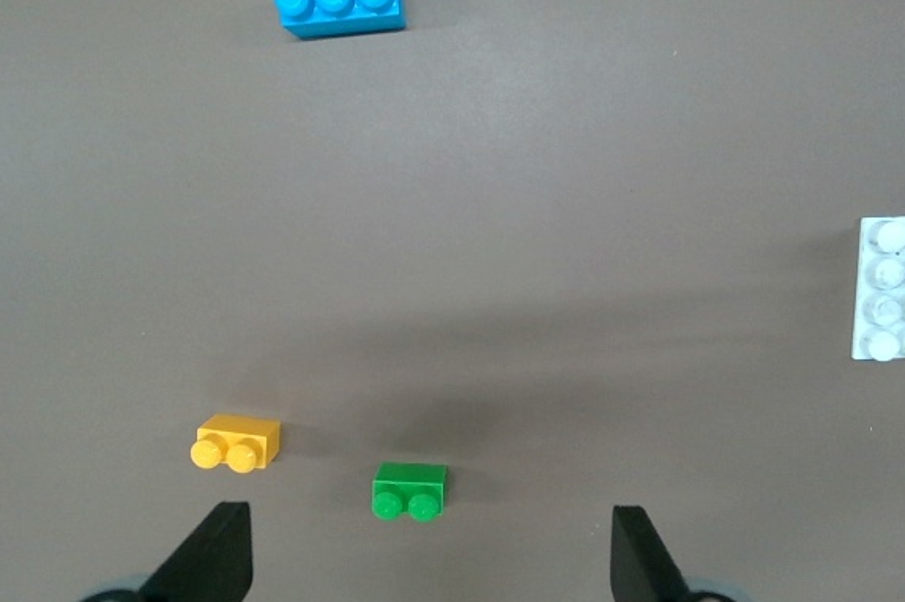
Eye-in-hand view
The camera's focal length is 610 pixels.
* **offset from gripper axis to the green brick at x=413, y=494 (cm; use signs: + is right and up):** (-4, -15)
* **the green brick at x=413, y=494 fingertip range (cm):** 39
